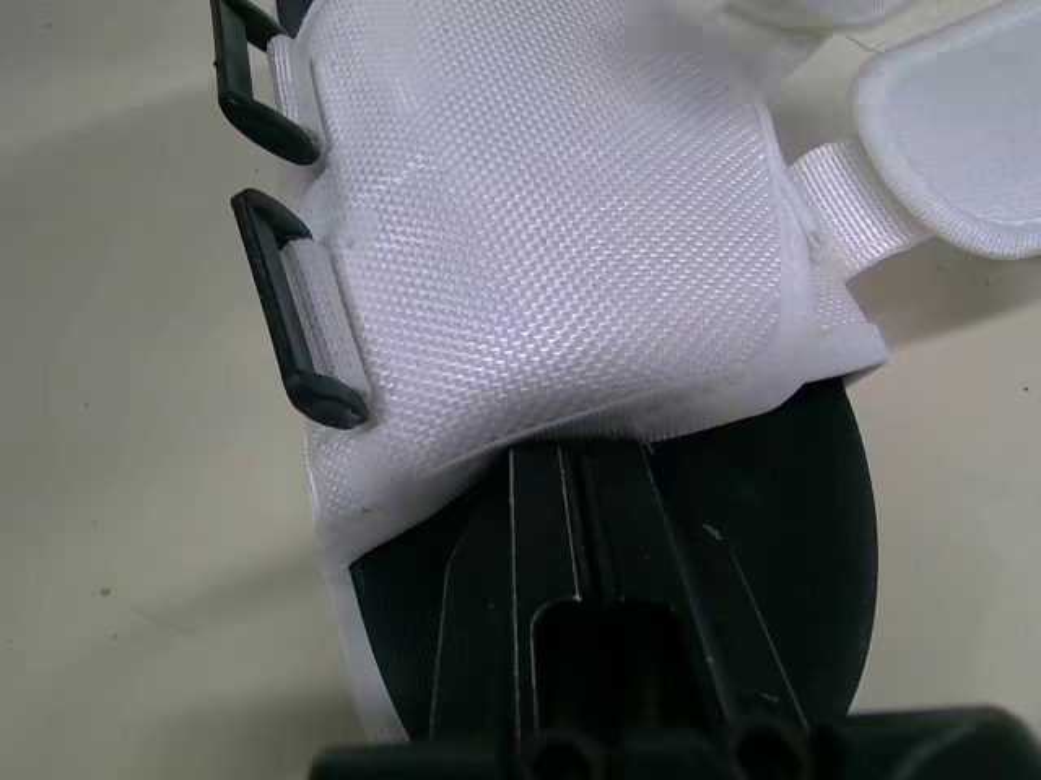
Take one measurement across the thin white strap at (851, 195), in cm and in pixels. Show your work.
Physical size ≈ 2.1 cm
Edges: (826, 145), (882, 257)
Size in pixels = sqrt((882 - 826)^2 + (257 - 145)^2) = 125 px
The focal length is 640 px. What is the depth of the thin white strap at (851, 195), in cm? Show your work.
Depth = focal length * physical size / size in pixels = 640 * 2.1 / 125 = 10.8 cm
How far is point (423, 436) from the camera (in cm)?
8.0
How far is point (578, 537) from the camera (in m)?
0.065
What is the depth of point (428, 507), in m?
0.087
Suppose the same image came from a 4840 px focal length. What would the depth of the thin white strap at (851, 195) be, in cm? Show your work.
Depth = focal length * physical size / size in pixels = 4840 * 2.1 / 125 = 81.3 cm
